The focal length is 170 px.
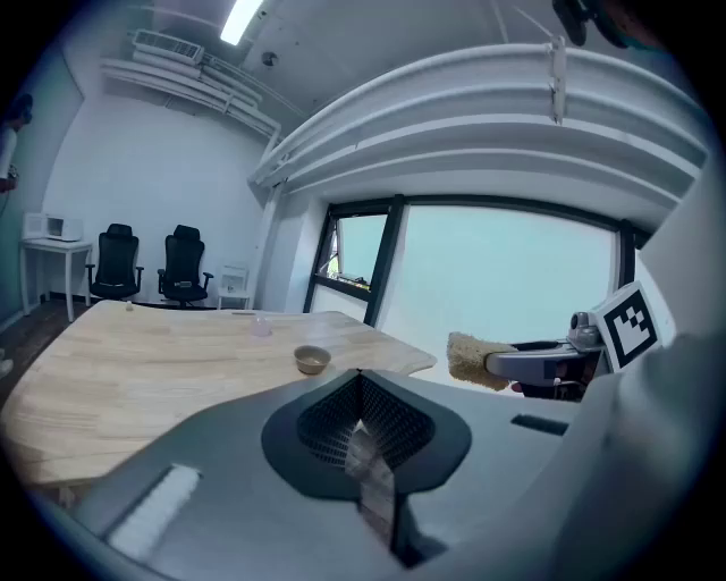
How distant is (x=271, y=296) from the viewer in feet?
6.818

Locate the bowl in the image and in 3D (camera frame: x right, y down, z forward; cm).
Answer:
(313, 359), at (-15.9, 24.3, 53.7)

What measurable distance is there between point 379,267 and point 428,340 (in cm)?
69.4

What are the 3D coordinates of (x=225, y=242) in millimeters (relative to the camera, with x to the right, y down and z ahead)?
(-1907, -624, 1992)

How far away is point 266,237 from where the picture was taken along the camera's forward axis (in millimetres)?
2079

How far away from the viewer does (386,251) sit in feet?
4.535

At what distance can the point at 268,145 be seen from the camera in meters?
1.760

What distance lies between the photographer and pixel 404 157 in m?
1.054

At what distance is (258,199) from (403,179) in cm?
222.9

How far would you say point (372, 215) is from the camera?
5.219 ft

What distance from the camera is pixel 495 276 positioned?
93.0 cm

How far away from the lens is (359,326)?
1.051m

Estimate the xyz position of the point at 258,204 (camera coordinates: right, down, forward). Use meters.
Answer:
(-1.560, -1.242, 2.219)

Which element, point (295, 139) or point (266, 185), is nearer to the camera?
point (295, 139)

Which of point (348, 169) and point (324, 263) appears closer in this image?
point (348, 169)

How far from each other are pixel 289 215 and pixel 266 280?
98.1 cm

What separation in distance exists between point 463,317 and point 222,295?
2.532m

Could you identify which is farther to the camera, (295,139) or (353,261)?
(353,261)
